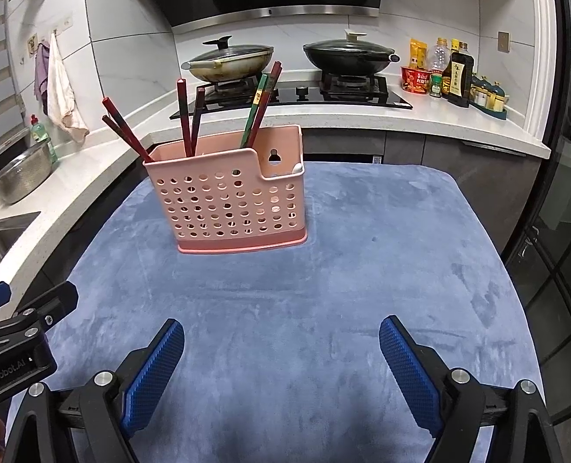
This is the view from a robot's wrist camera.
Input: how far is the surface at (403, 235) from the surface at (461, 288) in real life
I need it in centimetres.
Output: 11.6 cm.
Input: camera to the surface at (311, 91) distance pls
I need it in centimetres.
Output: 83.8 cm.
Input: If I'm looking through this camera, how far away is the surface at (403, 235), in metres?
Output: 0.363 m.
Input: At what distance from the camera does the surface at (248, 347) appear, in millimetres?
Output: 256 mm.
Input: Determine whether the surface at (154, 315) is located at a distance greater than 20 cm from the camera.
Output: Yes.
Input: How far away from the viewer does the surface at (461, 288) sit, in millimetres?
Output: 282 mm.
